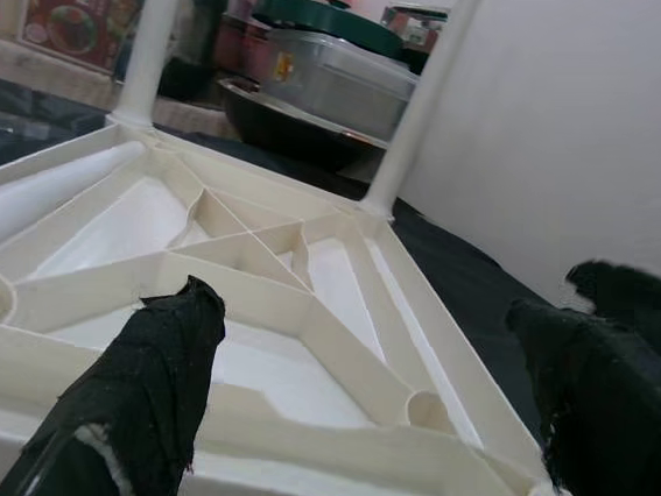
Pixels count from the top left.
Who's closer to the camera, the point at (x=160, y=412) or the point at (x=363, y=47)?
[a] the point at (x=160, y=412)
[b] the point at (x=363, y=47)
a
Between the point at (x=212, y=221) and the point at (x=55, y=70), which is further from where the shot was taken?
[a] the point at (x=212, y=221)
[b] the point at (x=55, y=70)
b
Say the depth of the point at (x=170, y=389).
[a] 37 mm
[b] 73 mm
b
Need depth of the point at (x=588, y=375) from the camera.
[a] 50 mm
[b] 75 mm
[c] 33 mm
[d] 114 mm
b
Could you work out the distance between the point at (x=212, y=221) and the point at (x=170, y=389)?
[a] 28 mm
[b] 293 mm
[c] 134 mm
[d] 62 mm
b
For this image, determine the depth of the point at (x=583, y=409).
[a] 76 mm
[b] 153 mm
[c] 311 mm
a
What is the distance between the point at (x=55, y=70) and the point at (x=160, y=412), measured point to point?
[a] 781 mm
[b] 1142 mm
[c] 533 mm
b
